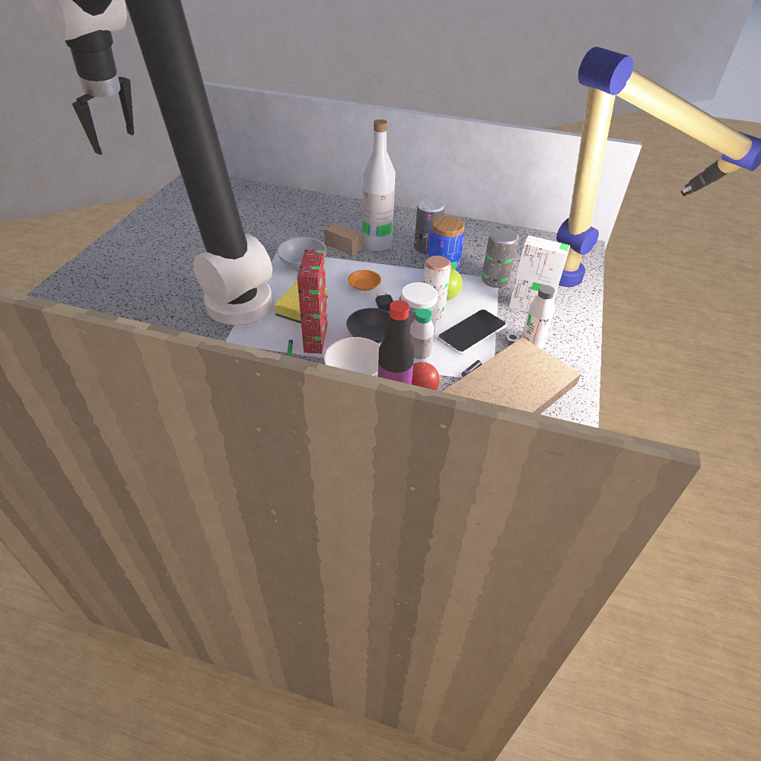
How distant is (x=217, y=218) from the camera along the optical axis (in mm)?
1078

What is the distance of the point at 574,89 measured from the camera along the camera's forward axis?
4277 mm

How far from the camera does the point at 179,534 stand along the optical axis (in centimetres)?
102.9

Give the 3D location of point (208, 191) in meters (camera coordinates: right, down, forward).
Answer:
(-0.316, -0.349, 1.047)

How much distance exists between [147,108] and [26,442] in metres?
2.771

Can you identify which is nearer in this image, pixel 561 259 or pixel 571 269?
pixel 561 259

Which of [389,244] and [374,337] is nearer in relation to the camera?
[374,337]

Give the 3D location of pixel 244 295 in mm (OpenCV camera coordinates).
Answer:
(-285, -178, 1191)

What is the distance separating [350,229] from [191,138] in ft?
1.636

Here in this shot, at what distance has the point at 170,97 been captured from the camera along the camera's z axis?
0.950m

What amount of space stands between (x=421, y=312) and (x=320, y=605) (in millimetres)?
581

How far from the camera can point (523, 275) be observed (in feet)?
3.973

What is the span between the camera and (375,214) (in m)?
1.360

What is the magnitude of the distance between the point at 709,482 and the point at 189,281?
6.132 ft

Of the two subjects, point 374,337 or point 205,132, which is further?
point 374,337

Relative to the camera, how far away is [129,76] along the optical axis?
298.5 centimetres

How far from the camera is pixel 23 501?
45.08 inches
